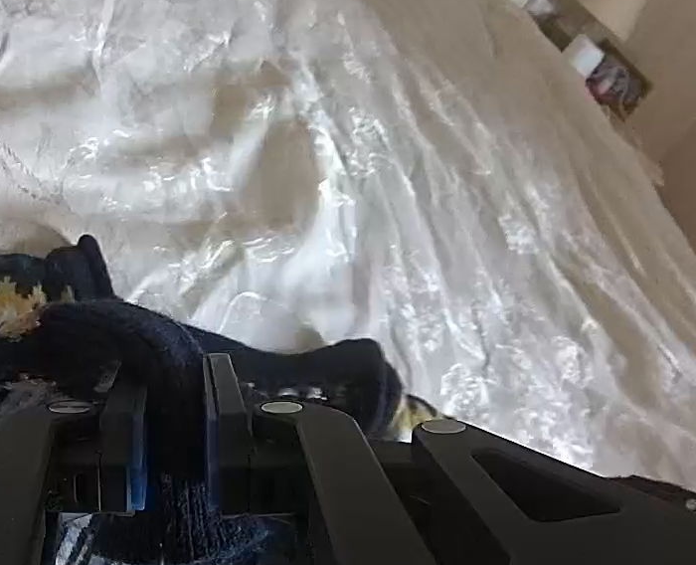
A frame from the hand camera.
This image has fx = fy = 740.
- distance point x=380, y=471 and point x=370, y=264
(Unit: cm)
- 43.2 cm.
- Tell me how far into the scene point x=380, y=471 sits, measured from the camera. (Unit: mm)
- 87 mm.
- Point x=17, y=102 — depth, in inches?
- 14.8 in.
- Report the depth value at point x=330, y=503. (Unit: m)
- 0.077 m.
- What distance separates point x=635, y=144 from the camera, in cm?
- 194.2 cm.
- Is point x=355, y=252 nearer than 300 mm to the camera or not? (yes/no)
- No.
